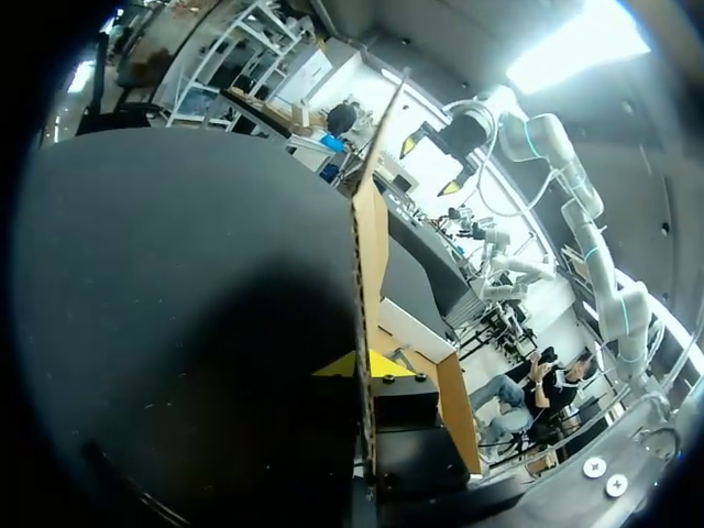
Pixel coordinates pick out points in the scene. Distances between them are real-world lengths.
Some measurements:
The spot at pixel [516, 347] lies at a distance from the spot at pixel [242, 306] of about 17.2 ft.
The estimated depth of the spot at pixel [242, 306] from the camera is 0.6 ft.
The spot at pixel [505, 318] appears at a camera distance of 5.8 ft.
